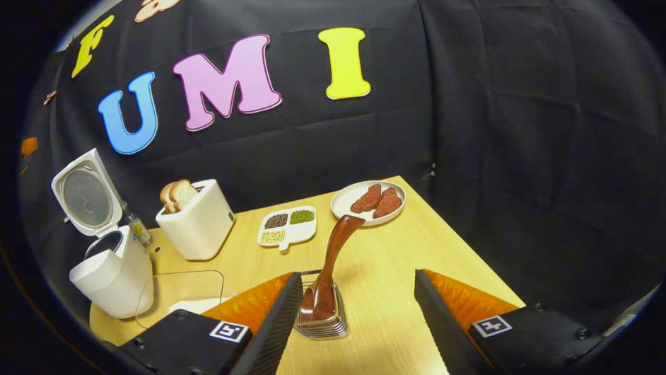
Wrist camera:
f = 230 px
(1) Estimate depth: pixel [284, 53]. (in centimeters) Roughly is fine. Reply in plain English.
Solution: It's about 61 centimetres away.
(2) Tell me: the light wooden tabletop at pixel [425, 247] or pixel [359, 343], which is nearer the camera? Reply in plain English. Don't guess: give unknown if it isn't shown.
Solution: Pixel [359, 343] sits closer.
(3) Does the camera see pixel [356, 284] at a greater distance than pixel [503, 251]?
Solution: no
